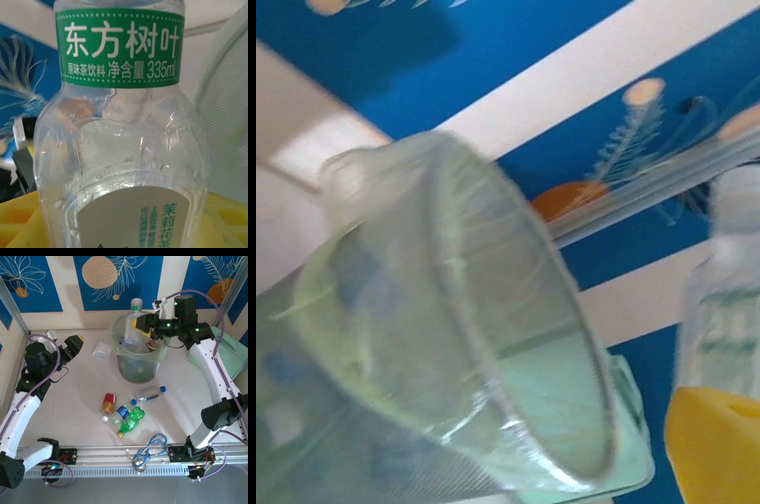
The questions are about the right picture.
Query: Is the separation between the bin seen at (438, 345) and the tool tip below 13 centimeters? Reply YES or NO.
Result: NO
